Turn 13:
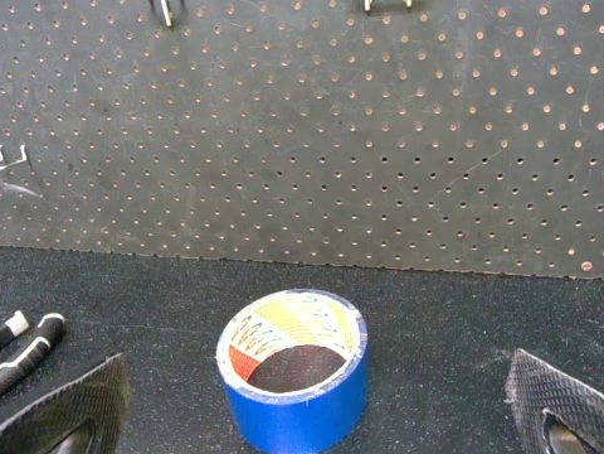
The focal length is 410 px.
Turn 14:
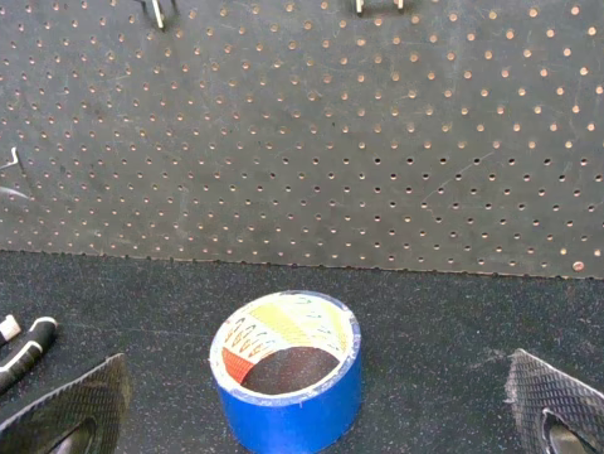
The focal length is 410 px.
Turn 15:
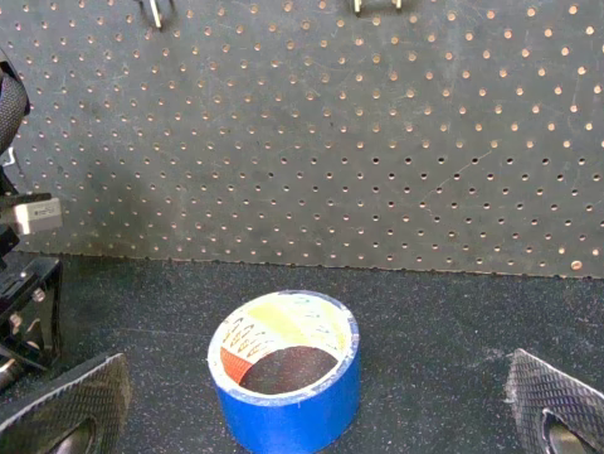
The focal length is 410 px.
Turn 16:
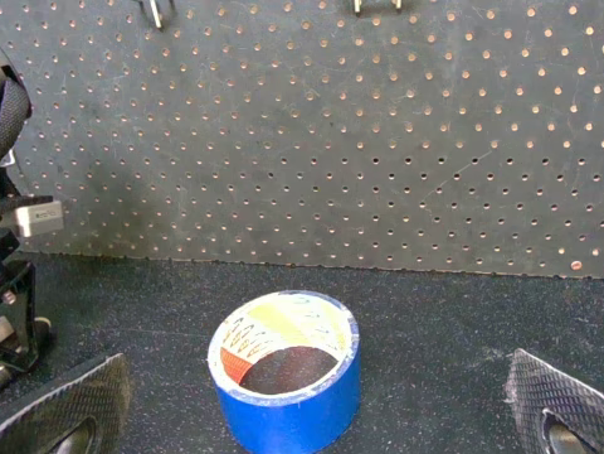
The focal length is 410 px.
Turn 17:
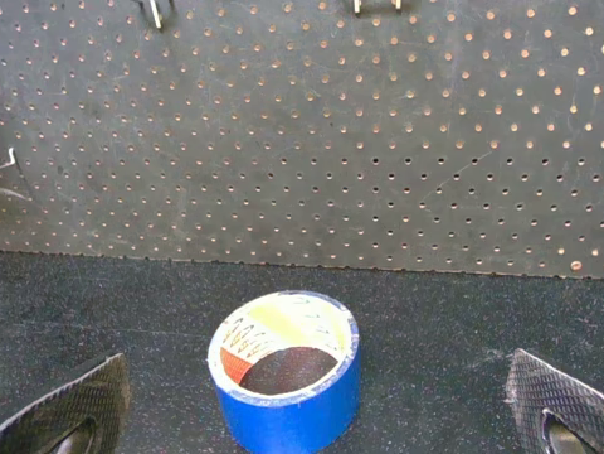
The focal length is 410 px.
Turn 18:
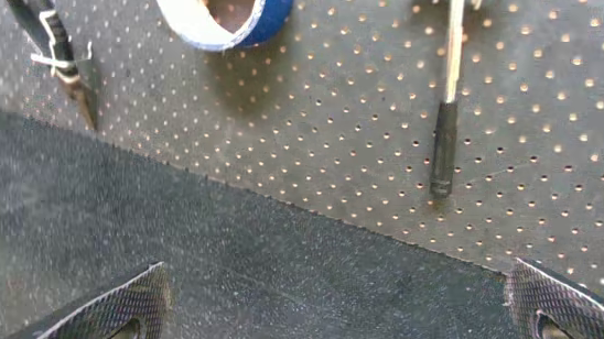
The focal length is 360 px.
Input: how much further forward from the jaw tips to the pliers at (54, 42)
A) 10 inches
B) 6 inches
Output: A
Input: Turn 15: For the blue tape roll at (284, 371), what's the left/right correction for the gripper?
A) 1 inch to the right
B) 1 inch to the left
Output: B
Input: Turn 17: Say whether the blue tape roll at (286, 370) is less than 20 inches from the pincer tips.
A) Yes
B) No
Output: A
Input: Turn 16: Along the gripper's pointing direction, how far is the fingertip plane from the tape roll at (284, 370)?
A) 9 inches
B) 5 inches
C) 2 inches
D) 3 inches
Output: B
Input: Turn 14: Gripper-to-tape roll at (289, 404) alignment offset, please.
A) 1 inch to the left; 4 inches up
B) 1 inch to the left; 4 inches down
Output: B
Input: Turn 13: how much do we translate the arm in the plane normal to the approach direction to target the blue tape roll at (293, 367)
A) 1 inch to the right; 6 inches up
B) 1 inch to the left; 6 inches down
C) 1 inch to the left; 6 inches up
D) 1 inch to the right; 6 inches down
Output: B
